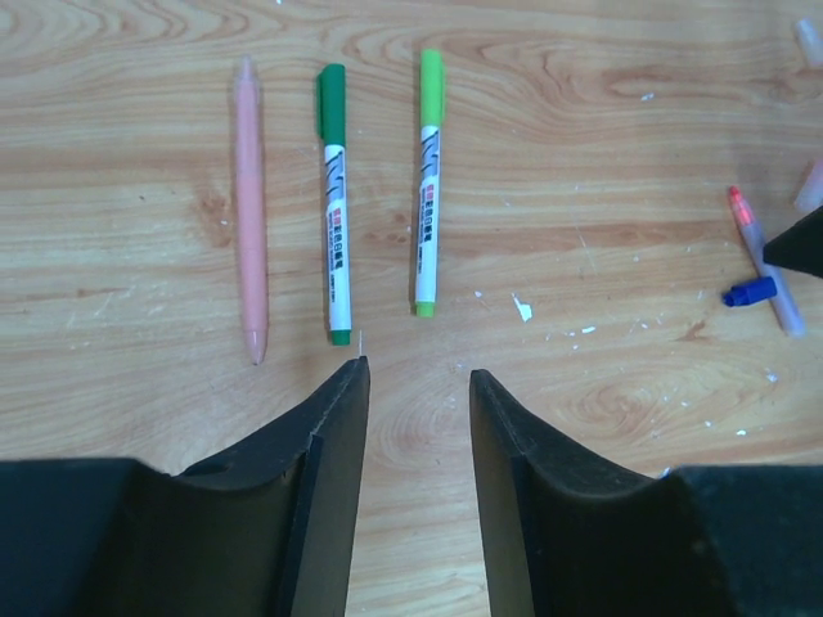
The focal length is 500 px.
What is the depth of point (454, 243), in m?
0.272
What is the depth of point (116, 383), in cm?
22.8
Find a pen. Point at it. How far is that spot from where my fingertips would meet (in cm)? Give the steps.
Where the fingertips would meet: at (416, 375), depth ≈ 14.9 cm
Pen: at (332, 77), depth ≈ 25.0 cm
Forward = object depth − fingertip depth = 25.0 − 14.9 = 10.1 cm
Right of the fingertips ≈ -4.3 cm
Down from the fingertips ≈ -13.6 cm
Distance = √(forward² + right² + down²) = √(10.1² + (-4.3)² + (-13.6)²) = 17.5 cm
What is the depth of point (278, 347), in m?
0.246
